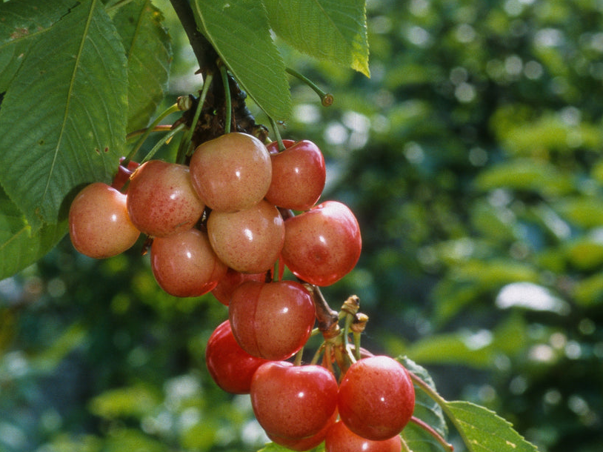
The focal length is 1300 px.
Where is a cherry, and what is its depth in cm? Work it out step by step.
Position in the image: (292, 398)
Edge pixels: (251, 393), (336, 403)
Size in pixels = √((336 - 251)² + (403 - 393)²) = 86 px
Physical size ≈ 2.2 cm
Depth = focal length · physical size / size in pixels = 1300 · 2.2 / 86 = 33.3 cm
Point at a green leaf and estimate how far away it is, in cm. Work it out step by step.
Position in the image: (62, 113)
Edge pixels: (32, 222), (96, 5)
Size in pixels = √((96 - 32)² + (222 - 5)²) = 226 px
Physical size ≈ 5.9 cm
Depth = focal length · physical size / size in pixels = 1300 · 5.9 / 226 = 33.9 cm
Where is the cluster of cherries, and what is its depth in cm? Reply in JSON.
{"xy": [266, 308], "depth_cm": 32.9}
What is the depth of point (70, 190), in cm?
34.1
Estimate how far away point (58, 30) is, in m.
0.35
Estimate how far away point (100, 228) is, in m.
0.33
